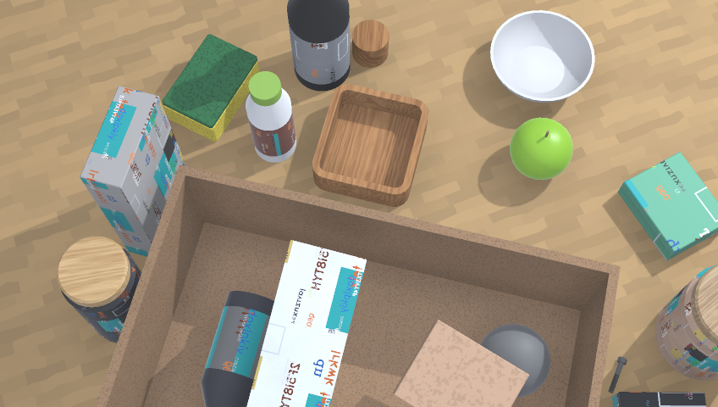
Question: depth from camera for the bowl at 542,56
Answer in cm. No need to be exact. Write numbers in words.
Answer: one hundred five centimetres

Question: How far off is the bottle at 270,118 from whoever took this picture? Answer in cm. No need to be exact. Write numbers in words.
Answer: ninety-two centimetres

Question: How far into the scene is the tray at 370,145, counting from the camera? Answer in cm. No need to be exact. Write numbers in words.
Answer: one hundred one centimetres

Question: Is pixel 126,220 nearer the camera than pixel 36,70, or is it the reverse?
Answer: pixel 126,220

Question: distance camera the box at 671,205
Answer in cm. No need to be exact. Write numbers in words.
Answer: ninety-six centimetres

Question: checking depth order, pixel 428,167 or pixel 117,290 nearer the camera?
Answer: pixel 117,290

